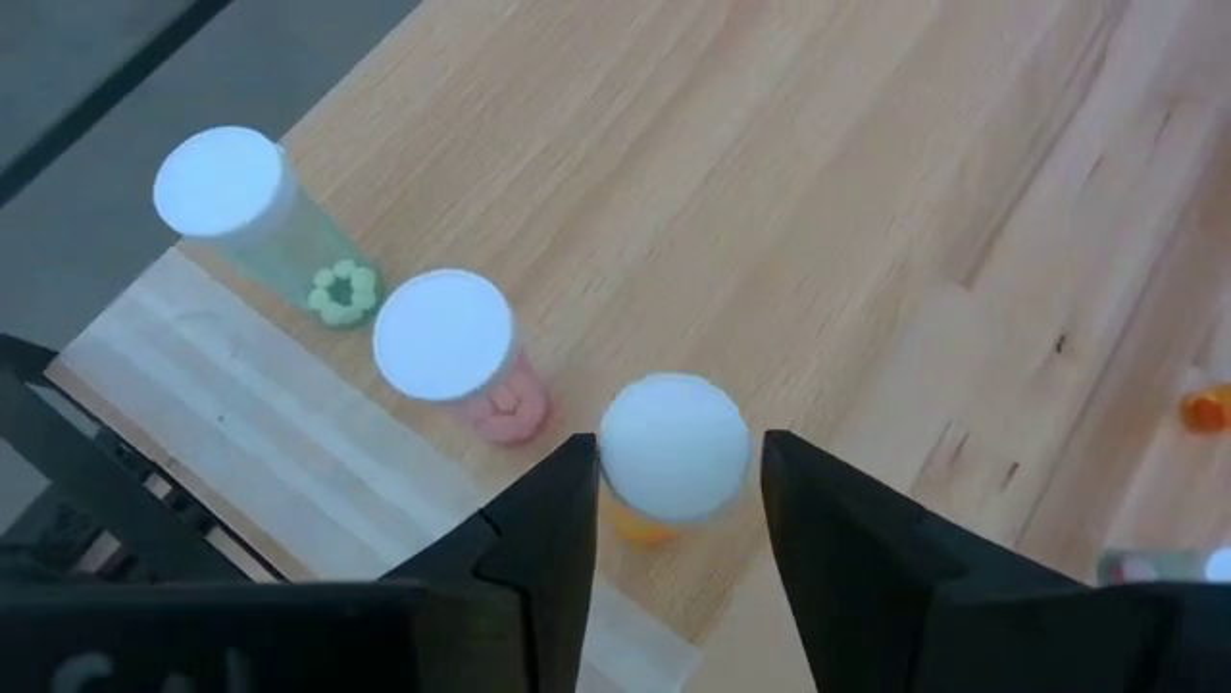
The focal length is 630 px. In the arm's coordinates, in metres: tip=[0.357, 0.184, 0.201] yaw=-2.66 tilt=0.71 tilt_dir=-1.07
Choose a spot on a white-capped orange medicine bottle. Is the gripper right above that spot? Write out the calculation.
White-capped orange medicine bottle: at (670, 457)
Going straight down, the gripper lands at: (679, 460)
Error right in the picture ≈ -0.002 m
Error up in the picture ≈ -0.001 m
Picture right, in the arm's axes = (cos(yaw), sin(yaw)) = (cos(-2.66), sin(-2.66)) = (-0.886, -0.463)
Picture up, in the arm's axes = (-sin(yaw), cos(yaw)) = (0.463, -0.886)
Move = error right × picture right + error up × picture up = -0.002 × (-0.886, -0.463) + (-0.001) × (0.463, -0.886) = (0.001, 0.002) m
Goal = tip + move = (0.357, 0.184) + (0.001, 0.002) = (0.358, 0.186) m
Length of the move = √(0.001² + 0.002²) = 0.002 m
Lined up (within 0.02 m)? 0.002 < 0.02, so yes
